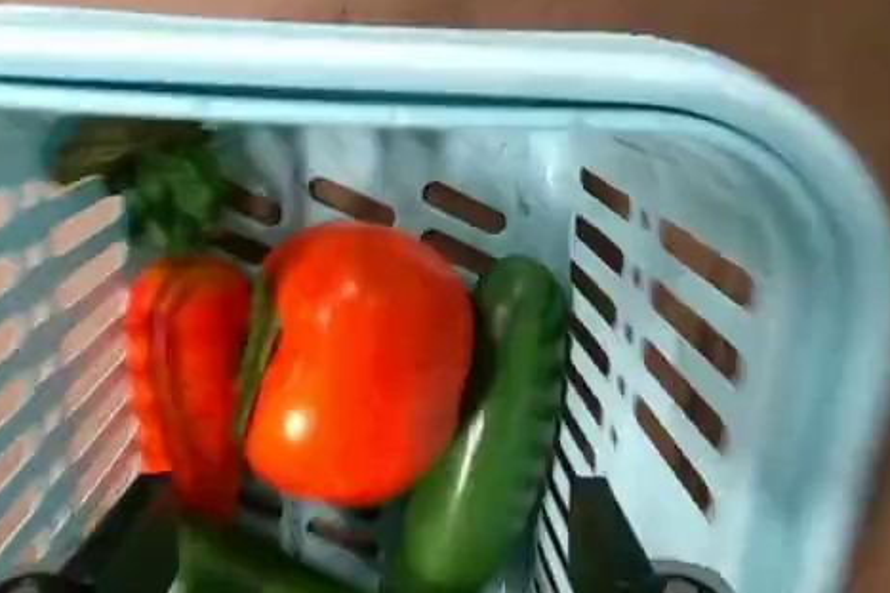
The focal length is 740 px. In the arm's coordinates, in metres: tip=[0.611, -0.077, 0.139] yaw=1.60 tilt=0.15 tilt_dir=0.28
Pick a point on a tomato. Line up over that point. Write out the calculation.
Tomato: at (357, 361)
Going straight down, the gripper lands at: (380, 382)
Offset right in the picture ≈ -0.006 m
Offset up in the picture ≈ 0.006 m
Picture right, in the arm's axes = (cos(yaw), sin(yaw)) = (cos(1.60), sin(1.60)) = (-0.029, 1.000)
Picture up, in the arm's axes = (-sin(yaw), cos(yaw)) = (-1.000, -0.029)
Move = offset right × picture right + offset up × picture up = -0.006 × (-0.029, 1.000) + 0.006 × (-1.000, -0.029) = (-0.006, -0.006) m
New position = tip + move = (0.611, -0.077) + (-0.006, -0.006) = (0.605, -0.083) m
Distance to move = √((-0.006)² + (-0.006)²) = 0.008 m
Lined up before the move (within 0.02 m)? 0.008 < 0.02, so yes
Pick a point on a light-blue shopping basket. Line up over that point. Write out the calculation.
Light-blue shopping basket: at (376, 58)
Going straight down, the gripper lands at: (380, 382)
Offset right in the picture ≈ 0.003 m
Offset up in the picture ≈ 0.089 m
Picture right, in the arm's axes = (cos(yaw), sin(yaw)) = (cos(1.60), sin(1.60)) = (-0.029, 1.000)
Picture up, in the arm's axes = (-sin(yaw), cos(yaw)) = (-1.000, -0.029)
Move = offset right × picture right + offset up × picture up = 0.003 × (-0.029, 1.000) + 0.089 × (-1.000, -0.029) = (-0.089, 0.000) m
New position = tip + move = (0.611, -0.077) + (-0.089, 0.000) = (0.522, -0.077) m
Distance to move = √((-0.089)² + 0.000²) = 0.089 m
Lined up before the move (within 0.02 m)? 0.089 ≥ 0.02, so no
